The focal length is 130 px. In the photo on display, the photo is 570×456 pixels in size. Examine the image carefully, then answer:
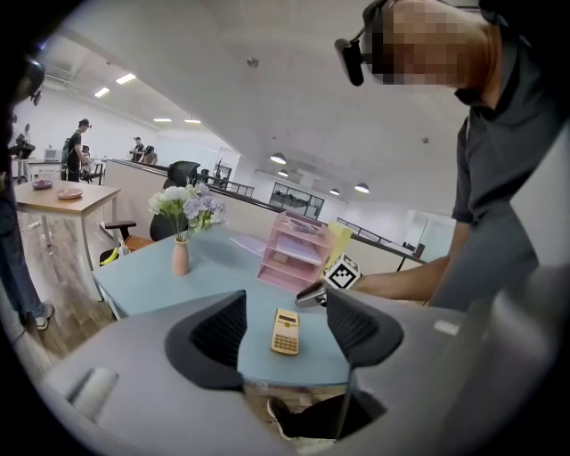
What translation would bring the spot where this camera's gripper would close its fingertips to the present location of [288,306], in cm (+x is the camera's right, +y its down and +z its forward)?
(-0.1, 25.3, 34.7)

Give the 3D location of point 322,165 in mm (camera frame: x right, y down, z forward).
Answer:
(1492, -2445, 5091)

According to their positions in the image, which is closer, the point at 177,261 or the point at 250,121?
the point at 177,261

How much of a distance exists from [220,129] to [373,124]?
11.523 ft

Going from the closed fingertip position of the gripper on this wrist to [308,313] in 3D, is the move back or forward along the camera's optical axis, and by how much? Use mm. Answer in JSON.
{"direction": "forward", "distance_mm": 332}

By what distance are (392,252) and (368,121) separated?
9.676 feet

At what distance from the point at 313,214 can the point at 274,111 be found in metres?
5.075

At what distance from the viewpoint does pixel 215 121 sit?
2.275 metres

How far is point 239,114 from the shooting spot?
2.696m

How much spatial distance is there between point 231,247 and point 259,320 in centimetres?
47.5

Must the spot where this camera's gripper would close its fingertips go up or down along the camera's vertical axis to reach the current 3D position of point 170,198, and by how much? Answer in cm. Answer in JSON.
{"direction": "up", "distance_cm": 13.2}

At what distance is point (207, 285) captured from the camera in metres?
0.413

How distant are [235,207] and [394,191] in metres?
5.431

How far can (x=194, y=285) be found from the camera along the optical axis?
38.5 centimetres

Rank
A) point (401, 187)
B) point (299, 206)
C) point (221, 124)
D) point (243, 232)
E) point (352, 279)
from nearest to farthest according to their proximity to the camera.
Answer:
1. point (352, 279)
2. point (243, 232)
3. point (221, 124)
4. point (401, 187)
5. point (299, 206)

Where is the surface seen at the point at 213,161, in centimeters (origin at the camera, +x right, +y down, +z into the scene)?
(-252.7, -221.3, 407.8)

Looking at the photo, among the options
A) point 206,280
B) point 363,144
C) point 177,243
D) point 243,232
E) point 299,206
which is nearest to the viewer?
point 177,243

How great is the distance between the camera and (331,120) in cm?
267.9

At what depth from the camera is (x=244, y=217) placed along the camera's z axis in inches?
37.94

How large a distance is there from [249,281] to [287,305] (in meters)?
0.181

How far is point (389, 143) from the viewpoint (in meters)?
2.518

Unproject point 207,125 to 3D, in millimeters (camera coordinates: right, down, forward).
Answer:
(-1652, -2122, 2211)

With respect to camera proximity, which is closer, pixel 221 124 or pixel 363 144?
pixel 221 124

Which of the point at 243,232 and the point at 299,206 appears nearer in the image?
the point at 243,232

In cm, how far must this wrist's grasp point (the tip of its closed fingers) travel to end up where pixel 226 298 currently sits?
5.9

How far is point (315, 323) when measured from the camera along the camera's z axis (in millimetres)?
400

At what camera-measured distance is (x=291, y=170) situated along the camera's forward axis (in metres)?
6.399
